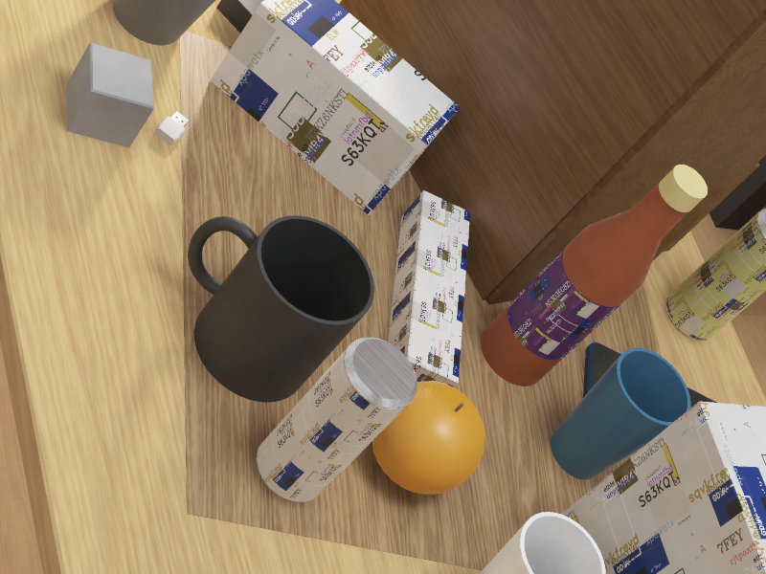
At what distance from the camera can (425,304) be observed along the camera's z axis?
4.031 ft

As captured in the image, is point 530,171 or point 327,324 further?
point 530,171

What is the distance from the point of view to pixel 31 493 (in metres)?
1.034

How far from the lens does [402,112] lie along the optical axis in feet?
4.116

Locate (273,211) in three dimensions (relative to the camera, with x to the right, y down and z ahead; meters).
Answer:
(-0.085, -0.058, 1.257)

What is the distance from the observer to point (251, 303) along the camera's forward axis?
1.083m

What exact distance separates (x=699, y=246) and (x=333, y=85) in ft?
6.579

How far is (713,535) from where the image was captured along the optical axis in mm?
1023

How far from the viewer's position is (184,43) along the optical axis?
1.317 metres

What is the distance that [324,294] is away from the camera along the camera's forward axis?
1.161 meters

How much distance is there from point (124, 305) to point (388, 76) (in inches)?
11.51

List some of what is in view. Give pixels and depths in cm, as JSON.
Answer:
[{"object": "plug", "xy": [171, 128], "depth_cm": 124.1}]

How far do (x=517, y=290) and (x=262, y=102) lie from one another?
0.255 metres

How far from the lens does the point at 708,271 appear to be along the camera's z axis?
1.394 metres

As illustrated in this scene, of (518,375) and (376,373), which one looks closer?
(376,373)

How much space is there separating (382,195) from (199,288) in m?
0.193

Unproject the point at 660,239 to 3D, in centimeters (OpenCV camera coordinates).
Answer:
(20.0, -3.4, 117.6)
